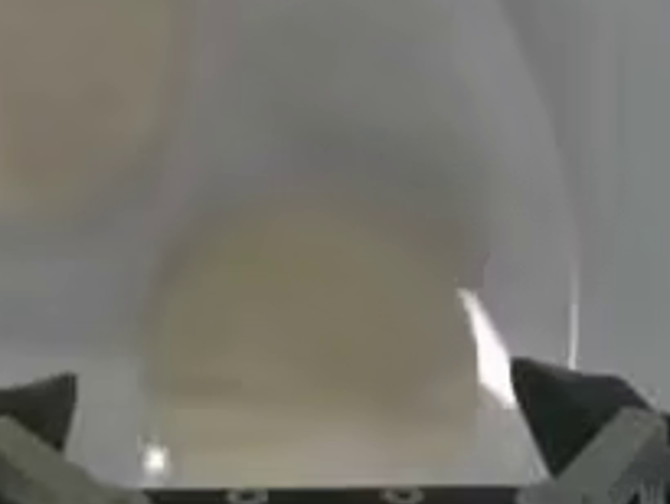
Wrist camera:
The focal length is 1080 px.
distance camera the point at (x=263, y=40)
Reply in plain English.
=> The z-distance from the camera to the point at (x=263, y=40) is 249 mm.
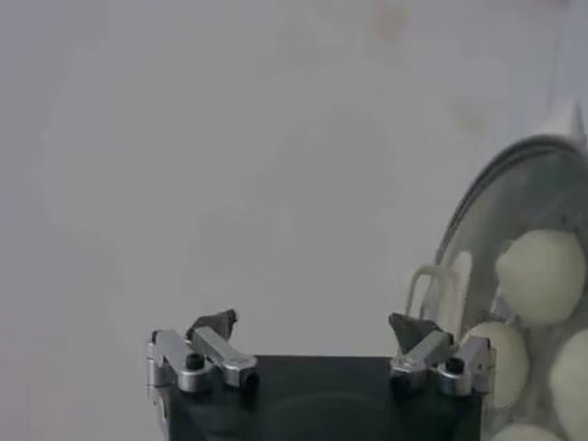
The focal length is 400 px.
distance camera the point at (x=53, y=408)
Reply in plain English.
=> The z-distance from the camera to the point at (x=53, y=408) is 641 mm.
